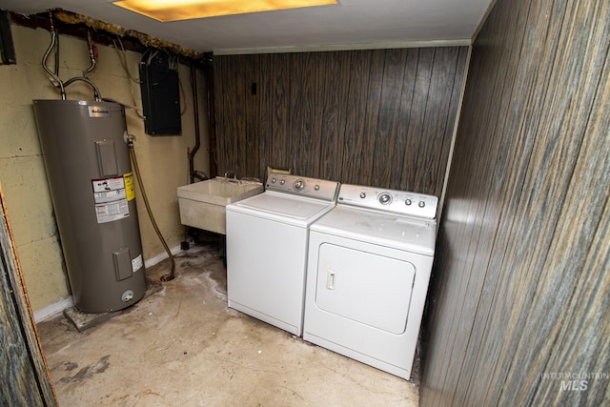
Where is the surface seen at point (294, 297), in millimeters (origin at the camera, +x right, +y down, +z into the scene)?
(-72, 675, 2018)

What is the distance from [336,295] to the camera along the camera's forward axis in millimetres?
1872

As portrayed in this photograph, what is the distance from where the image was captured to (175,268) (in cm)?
292

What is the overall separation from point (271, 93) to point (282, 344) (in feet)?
6.84

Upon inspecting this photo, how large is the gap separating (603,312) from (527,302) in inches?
5.2

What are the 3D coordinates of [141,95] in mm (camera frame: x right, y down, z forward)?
(-1486, -979, 2564)

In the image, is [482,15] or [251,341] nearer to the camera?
[482,15]

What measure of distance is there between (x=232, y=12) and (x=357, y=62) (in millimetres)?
996

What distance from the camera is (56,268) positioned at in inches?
84.9

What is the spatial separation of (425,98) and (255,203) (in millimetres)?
1498

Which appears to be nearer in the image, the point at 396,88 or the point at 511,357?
the point at 511,357

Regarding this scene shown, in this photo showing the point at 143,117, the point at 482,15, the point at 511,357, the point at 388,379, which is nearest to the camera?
the point at 511,357

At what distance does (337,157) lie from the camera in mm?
2416

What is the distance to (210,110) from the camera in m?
3.11

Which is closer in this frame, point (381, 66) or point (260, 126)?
point (381, 66)

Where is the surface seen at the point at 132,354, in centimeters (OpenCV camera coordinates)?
(-114, 100, 187)

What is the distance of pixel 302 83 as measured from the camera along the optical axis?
241 centimetres

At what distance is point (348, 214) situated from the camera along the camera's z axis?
2148mm

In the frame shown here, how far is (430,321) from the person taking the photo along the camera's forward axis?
1815 millimetres

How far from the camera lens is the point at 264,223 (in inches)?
79.2

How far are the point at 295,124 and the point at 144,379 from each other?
2.14m

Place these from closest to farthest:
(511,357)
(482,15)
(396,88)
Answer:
(511,357), (482,15), (396,88)

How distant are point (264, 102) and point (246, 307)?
1.81 meters
